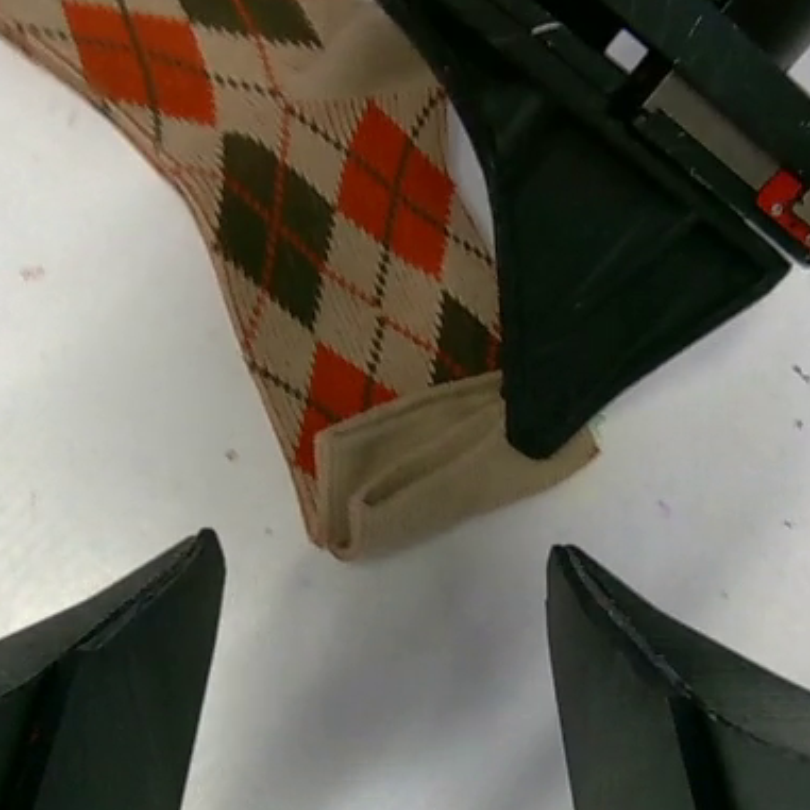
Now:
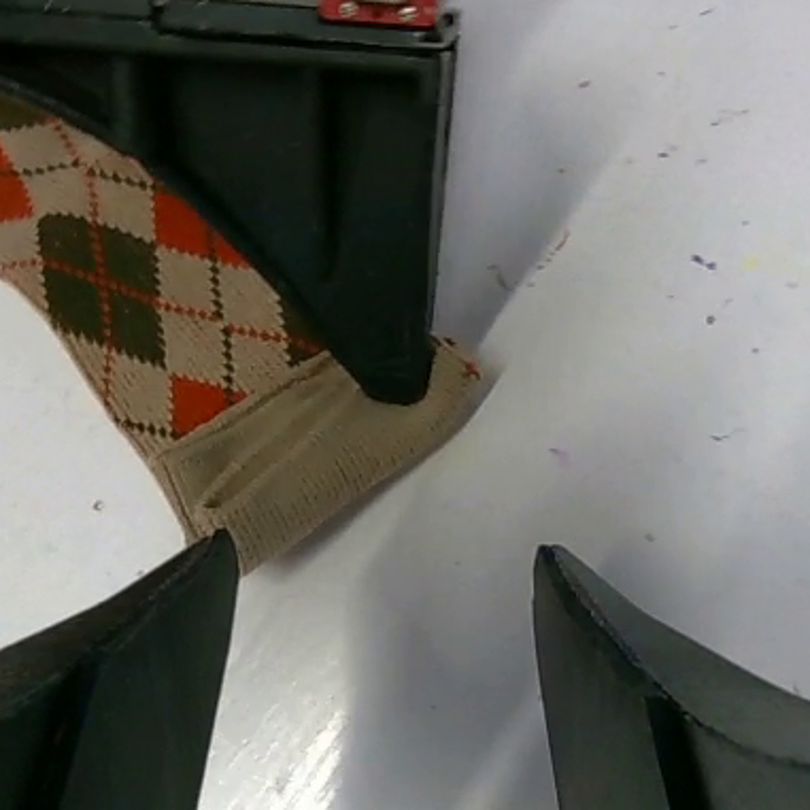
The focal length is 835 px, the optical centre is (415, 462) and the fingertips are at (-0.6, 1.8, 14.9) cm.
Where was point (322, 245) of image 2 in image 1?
[573, 319]
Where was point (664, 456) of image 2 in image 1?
[745, 531]
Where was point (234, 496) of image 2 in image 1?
[387, 497]
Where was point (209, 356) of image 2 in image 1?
[358, 337]
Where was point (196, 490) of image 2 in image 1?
[351, 479]
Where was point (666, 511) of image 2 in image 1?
[740, 575]
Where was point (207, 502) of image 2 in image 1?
[365, 497]
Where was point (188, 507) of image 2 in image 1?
[335, 492]
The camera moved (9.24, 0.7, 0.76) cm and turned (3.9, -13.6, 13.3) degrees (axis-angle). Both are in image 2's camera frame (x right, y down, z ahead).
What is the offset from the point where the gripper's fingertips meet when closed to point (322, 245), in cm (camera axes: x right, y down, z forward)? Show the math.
Same point in image 1: (573, 319)
Lens distortion: small
Corrected for the turn = (573, 319) rotated by (-3.9, 13.6, -13.3) degrees = (753, 310)
Shift in x = 753 - 322 = 431 px
Pixels from centre = 753 - 415 = 338 px
Depth = (focal length × move right - pixels from centre × move ahead) / shift = (835 × 9.24 - 338 × 0.76) / 431 = (7715.4 - 256.88) / 431 = 7458.52 / 431 = 17.3 cm
Right of the camera = (x - centre x) × depth / focal length = (322 - 415) × 17.3 / 835 = -1.9 cm
Down from the camera = (y - centre y) × depth / focal length = (245 - 462) × 17.3 / 835 = -4.5 cm
Offset = (right, down, depth) - fingertips = (-1.9, -4.5, 17.3) - (-0.6, 1.8, 14.9) = (-1.3, -6.3, 2.4) cm
Would the fingertips close on that exact spot? no
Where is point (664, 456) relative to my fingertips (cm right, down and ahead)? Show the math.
Same point in image 1: (745, 531)
Lens distortion: small
Corrected for the turn = (745, 531) rotated by (-3.9, 13.6, -13.3) degrees = (1020, 487)
Shift in x = 1020 - 664 = 356 px
Pixels from centre = 1020 - 415 = 605 px
Depth = (focal length × move right - pixels from centre × move ahead) / shift = (835 × 9.24 - 605 × 0.76) / 356 = (7715.4 - 459.8) / 356 = 7255.6 / 356 = 20.4 cm
Right of the camera = (x - centre x) × depth / focal length = (664 - 415) × 20.4 / 835 = 6.1 cm
Down from the camera = (y - centre y) × depth / focal length = (456 - 462) × 20.4 / 835 = -0.1 cm
Offset = (right, down, depth) - fingertips = (6.1, -0.1, 20.4) - (-0.6, 1.8, 14.9) = (6.7, -1.9, 5.5) cm
Would the fingertips close on that exact spot? no
